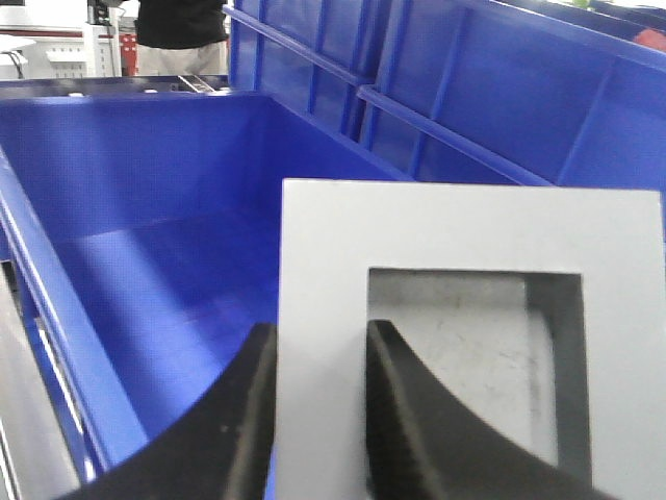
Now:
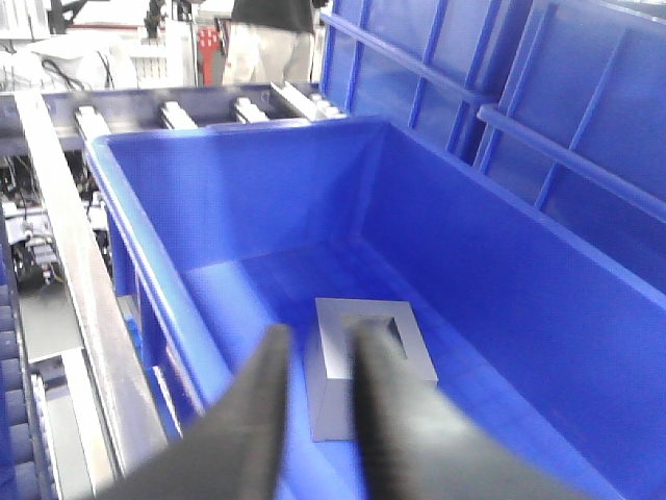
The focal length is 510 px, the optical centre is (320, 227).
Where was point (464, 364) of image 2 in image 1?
hidden
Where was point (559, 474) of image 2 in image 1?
hidden
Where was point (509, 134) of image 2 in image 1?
[384, 110]
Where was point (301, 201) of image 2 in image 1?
[191, 171]
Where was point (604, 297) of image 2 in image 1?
hidden
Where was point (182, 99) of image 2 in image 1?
[87, 90]
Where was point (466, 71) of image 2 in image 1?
[350, 56]
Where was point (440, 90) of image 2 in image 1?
[329, 74]
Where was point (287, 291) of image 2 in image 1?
[178, 254]
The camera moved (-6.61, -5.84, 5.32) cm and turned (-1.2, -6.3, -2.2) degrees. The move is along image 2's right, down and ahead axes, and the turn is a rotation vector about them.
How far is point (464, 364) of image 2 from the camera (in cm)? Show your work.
In image 1: hidden, so can't triangulate
Depth ≈ 53.4 cm
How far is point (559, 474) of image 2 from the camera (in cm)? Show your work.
In image 1: hidden, so can't triangulate
Depth ≈ 44.6 cm
